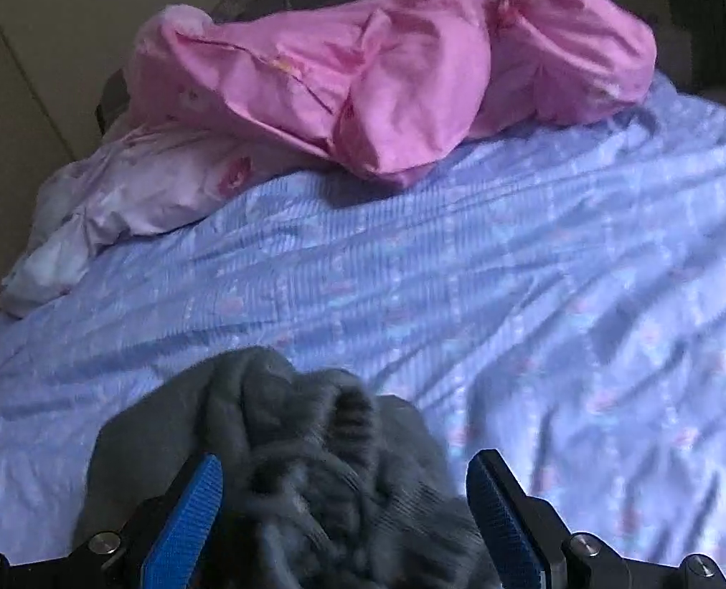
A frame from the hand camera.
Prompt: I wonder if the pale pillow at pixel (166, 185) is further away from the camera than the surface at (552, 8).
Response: yes

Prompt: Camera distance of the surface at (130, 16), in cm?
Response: 149 cm

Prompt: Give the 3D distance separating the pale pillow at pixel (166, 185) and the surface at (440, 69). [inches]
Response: 17 in

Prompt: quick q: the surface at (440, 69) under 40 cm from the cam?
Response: no

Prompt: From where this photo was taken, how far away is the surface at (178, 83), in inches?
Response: 22 in

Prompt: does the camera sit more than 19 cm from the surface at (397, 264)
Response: yes

